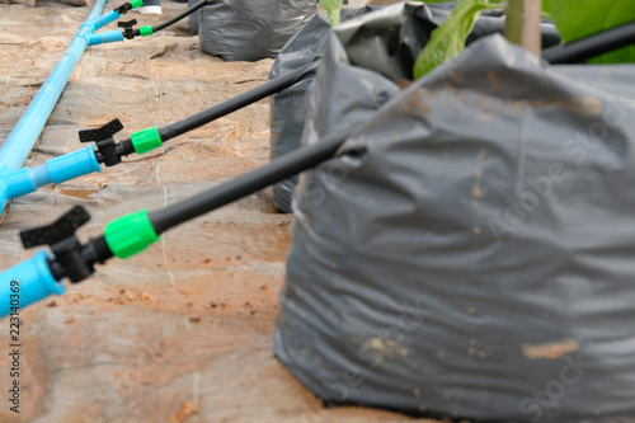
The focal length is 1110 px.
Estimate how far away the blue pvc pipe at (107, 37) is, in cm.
170.5
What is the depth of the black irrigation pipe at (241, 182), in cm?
57.3
